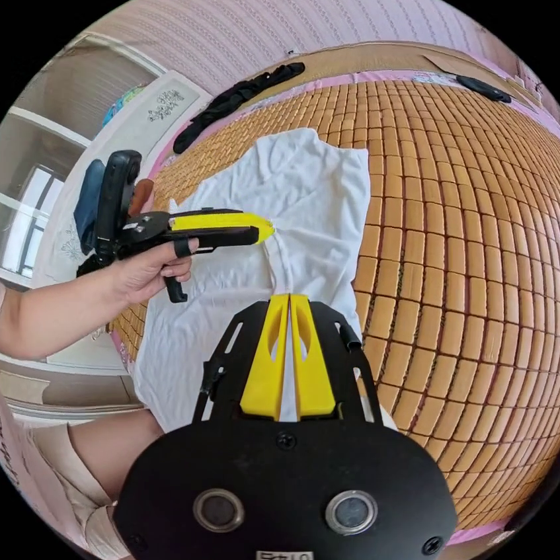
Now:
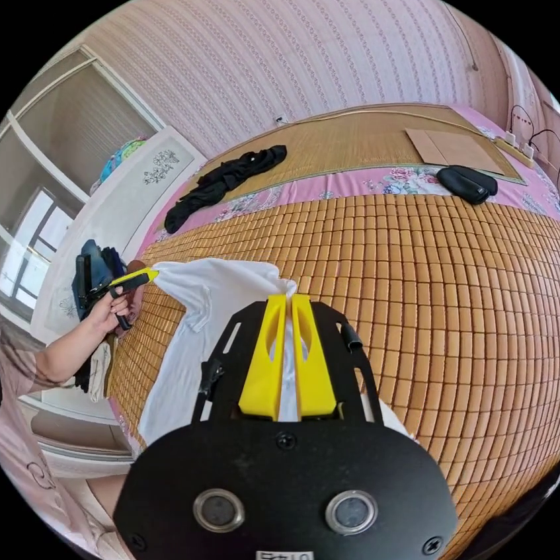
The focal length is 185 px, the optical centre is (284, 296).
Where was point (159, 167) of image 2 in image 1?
[164, 105]
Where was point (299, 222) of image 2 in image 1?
[330, 97]
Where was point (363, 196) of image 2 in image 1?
[392, 80]
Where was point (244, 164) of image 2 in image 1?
[260, 80]
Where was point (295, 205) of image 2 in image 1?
[324, 89]
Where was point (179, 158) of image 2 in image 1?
[184, 96]
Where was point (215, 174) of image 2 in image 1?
[229, 92]
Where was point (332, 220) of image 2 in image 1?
[365, 92]
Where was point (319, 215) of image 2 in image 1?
[350, 91]
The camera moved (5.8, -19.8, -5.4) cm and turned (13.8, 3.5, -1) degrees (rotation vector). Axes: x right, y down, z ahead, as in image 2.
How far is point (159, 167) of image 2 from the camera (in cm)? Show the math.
Match in image 1: (164, 105)
Lens distortion: too large to triangulate
Depth ~ 101.8 cm
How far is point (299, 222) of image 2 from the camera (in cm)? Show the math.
Match in image 1: (330, 97)
Lens distortion: too large to triangulate
Depth ~ 43.0 cm
